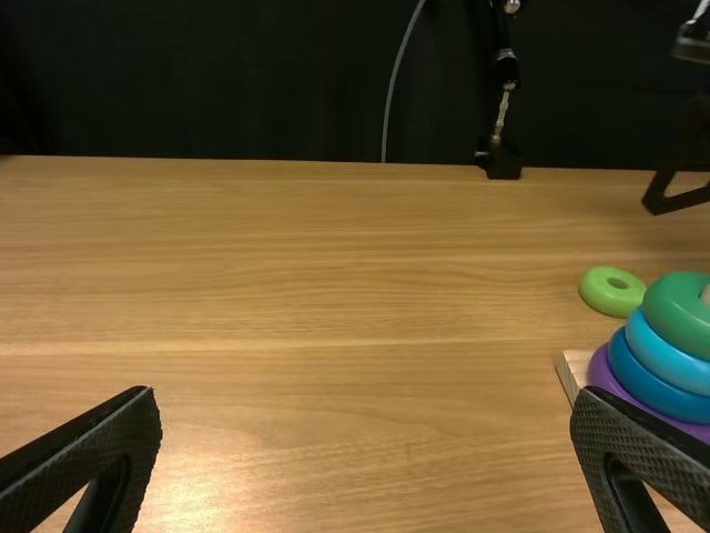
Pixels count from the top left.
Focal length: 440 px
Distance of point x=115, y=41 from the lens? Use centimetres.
Depth: 56.3 centimetres.
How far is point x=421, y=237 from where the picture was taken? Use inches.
That's 17.7 inches.
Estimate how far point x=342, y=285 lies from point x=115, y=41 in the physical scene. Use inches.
Around 18.7 inches.
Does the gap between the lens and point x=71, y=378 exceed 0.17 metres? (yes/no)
Yes.
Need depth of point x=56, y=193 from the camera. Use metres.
0.482 metres.
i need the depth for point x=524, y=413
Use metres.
Roughly 0.274 metres from the viewpoint.
